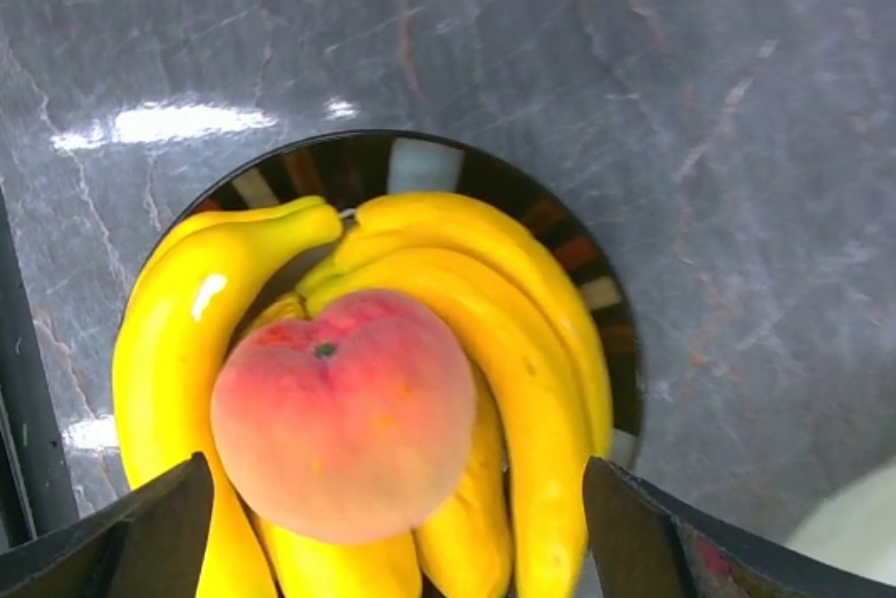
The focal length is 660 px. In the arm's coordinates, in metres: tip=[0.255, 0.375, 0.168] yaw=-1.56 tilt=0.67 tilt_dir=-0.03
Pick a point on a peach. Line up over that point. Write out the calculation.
Peach: pixel (344, 409)
Spot straight below the gripper: (396, 441)
Error right in the image ≈ -0.014 m
Error up in the image ≈ 0.009 m
Image right, in the arm's axes = (cos(yaw), sin(yaw)) = (cos(-1.56), sin(-1.56)) = (0.011, -1.000)
Image up, in the arm's axes = (-sin(yaw), cos(yaw)) = (1.000, 0.011)
Move = error right × image right + error up × image up = -0.014 × (0.011, -1.000) + 0.009 × (1.000, 0.011) = (0.009, 0.014) m
New position = tip + move = (0.255, 0.375) + (0.009, 0.014) = (0.264, 0.389) m
Distance to move = √(0.009² + 0.014²) = 0.017 m
Already lined up (within 0.02 m)? 0.017 < 0.02, so yes
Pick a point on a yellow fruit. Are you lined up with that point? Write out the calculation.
Yellow fruit: pixel (195, 294)
Spot straight below the gripper: (396, 441)
Error right in the image ≈ -0.064 m
Error up in the image ≈ 0.038 m
Image right, in the arm's axes = (cos(yaw), sin(yaw)) = (cos(-1.56), sin(-1.56)) = (0.011, -1.000)
Image up, in the arm's axes = (-sin(yaw), cos(yaw)) = (1.000, 0.011)
Move = error right × image right + error up × image up = -0.064 × (0.011, -1.000) + 0.038 × (1.000, 0.011) = (0.037, 0.064) m
New position = tip + move = (0.255, 0.375) + (0.037, 0.064) = (0.292, 0.439) m
Distance to move = √(0.037² + 0.064²) = 0.074 m
Lined up (within 0.02 m)? 0.074 ≥ 0.02, so no
